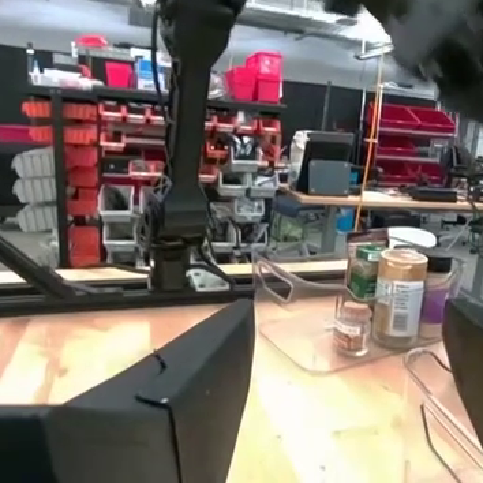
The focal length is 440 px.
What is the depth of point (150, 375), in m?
0.07
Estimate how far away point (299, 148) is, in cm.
237.7
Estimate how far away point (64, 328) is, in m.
0.53
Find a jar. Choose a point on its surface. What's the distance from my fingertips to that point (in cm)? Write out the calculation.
Where the fingertips would meet: at (347, 315), depth ≈ 10.9 cm
Jar: at (352, 319), depth ≈ 51.2 cm
Ahead = object depth - fingertip depth = 51.2 - 10.9 = 40.3 cm
Right of the fingertips ≈ 4.5 cm
Down from the fingertips ≈ 7.4 cm
Distance = √(ahead² + right² + down²) = √(40.3² + 4.5² + 7.4²) = 41.2 cm
